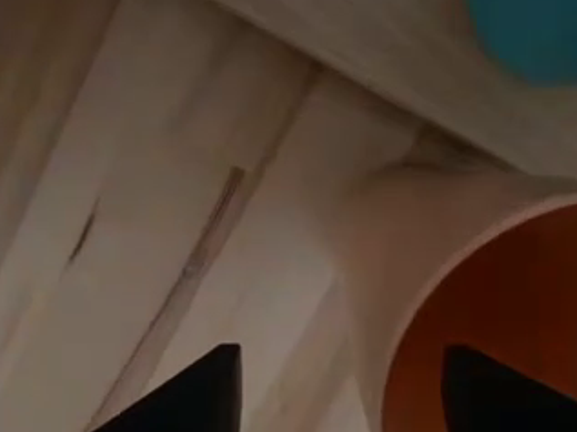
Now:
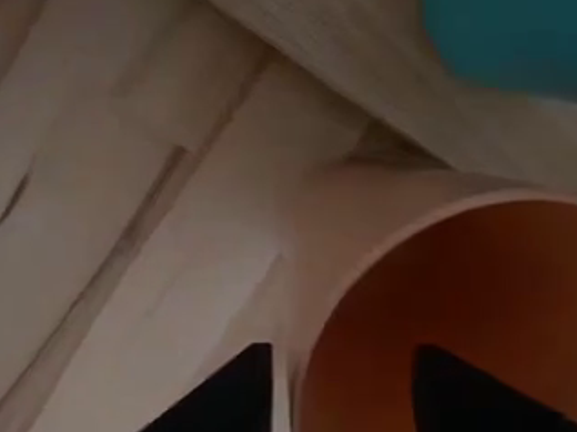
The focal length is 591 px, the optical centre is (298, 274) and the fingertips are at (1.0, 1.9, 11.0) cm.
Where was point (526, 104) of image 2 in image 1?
out of view
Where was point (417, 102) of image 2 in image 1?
[473, 103]
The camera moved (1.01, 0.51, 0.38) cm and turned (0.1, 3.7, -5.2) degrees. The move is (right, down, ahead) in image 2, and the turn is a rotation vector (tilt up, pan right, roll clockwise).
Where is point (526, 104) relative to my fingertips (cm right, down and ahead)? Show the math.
In image 1: out of view, so can't triangulate
Depth ≈ 18.2 cm
Right of the camera = (x - centre x) · depth / focal length = (526 - 298) · 18.2 / 591 = 7.0 cm
Down from the camera = (y - centre y) · depth / focal length = (104 - 274) · 18.2 / 591 = -5.2 cm
From the fingertips = (right, down, depth) - fingertips = (7.0, -5.2, 18.2) - (1.0, 1.9, 11.0) = (6.0, -7.1, 7.2) cm
Would the fingertips close on that exact spot? no
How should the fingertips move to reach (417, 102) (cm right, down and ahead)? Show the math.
In image 1: (473, 103)
Lens distortion: small
Corrected for the turn = (473, 103) rotated by (-0.1, -3.7, 5.2) degrees = (447, 122)
Parallax in x = 447 - 417 = 30 px
Pixels from centre = 447 - 298 = 149 px
Depth = (focal length · move right - pixels from centre · move ahead) / parallax = (591 · 1.01 - 149 · 0.38) / 30 = (596.91 - 56.62) / 30 = 540.29 / 30 = 18.0 cm
Right of the camera = (x - centre x) · depth / focal length = (417 - 298) · 18.0 / 591 = 3.6 cm
Down from the camera = (y - centre y) · depth / focal length = (102 - 274) · 18.0 / 591 = -5.2 cm
From the fingertips = (right, down, depth) - fingertips = (3.6, -5.2, 18.0) - (1.0, 1.9, 11.0) = (2.6, -7.1, 7.0) cm
Would the fingertips close on that exact spot? no
